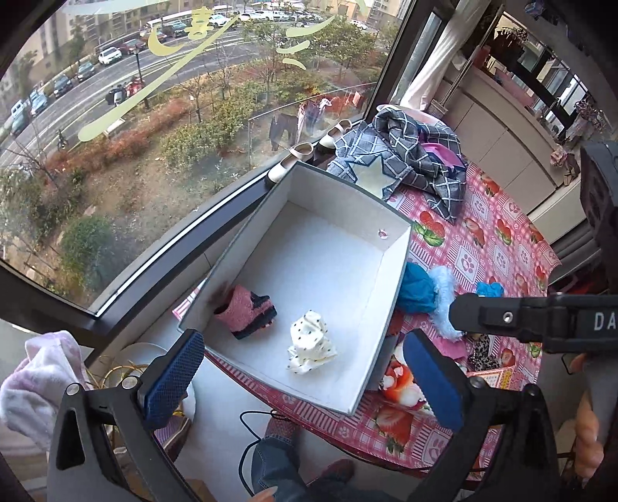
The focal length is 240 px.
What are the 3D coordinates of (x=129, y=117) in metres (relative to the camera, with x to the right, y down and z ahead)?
(-0.334, -0.281, 0.297)

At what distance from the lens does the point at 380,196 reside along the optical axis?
459 mm

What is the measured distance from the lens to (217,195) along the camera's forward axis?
0.78 metres

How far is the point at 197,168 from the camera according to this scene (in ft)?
1.98

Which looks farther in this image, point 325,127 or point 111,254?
point 325,127

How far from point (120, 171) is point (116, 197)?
0.07 metres

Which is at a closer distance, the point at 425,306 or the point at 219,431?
the point at 425,306

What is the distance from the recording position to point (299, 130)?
2.840ft

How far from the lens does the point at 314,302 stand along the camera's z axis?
0.34 m

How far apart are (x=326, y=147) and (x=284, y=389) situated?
3.308 ft

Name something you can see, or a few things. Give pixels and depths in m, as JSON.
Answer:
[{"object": "cream polka-dot scrunchie", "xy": [311, 344], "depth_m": 0.250}]

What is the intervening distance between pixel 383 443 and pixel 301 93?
95.9 cm

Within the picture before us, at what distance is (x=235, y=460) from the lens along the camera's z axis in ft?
1.99

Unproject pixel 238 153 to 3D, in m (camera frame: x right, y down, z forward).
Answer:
(-0.214, -0.363, 0.700)

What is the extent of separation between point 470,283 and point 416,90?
4.864 feet

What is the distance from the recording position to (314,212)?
1.336 ft

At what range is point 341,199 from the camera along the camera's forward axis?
1.184ft

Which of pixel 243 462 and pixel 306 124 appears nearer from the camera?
pixel 243 462
